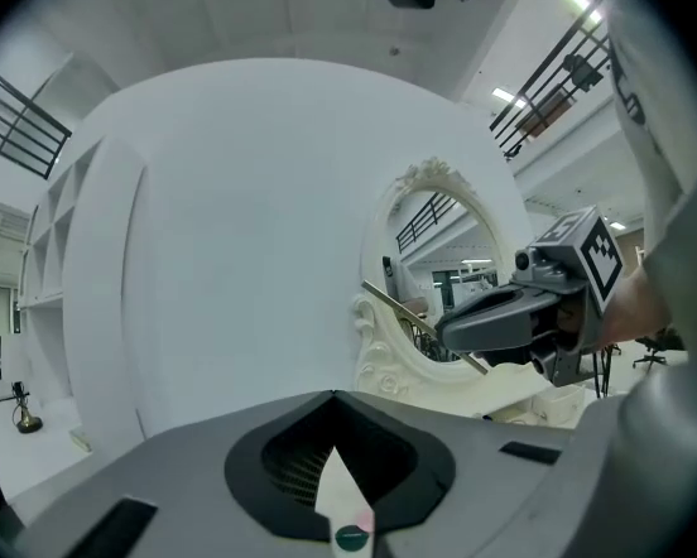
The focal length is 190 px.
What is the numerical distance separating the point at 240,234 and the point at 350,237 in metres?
0.34

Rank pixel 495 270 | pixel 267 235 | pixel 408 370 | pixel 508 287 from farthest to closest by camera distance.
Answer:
pixel 495 270 → pixel 267 235 → pixel 408 370 → pixel 508 287

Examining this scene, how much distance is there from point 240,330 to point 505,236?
0.93 m

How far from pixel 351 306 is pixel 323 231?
233 mm

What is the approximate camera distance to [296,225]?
55.1 cm

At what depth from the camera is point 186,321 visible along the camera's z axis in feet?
1.54

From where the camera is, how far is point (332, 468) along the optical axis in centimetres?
33.2

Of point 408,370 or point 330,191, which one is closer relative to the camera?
point 408,370

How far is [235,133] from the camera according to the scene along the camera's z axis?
596 mm

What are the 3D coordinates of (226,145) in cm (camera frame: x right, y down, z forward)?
(-45.9, -52.9, 58.3)

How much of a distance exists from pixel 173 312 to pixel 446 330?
721 millimetres

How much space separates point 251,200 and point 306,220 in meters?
0.20

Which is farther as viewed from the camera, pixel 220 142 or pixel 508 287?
pixel 220 142

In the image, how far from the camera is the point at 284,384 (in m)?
0.47

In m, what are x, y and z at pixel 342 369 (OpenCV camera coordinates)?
(-0.014, 0.252, 0.497)

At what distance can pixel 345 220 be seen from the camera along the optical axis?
56.7 centimetres

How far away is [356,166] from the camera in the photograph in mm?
602

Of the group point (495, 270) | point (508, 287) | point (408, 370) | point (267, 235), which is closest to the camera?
point (508, 287)

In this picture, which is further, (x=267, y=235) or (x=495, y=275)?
(x=495, y=275)

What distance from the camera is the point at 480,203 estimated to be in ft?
1.92

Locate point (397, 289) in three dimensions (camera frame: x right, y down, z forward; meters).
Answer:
(0.140, 0.030, 0.543)

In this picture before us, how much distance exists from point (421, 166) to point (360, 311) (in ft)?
1.62

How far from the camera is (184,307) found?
477mm
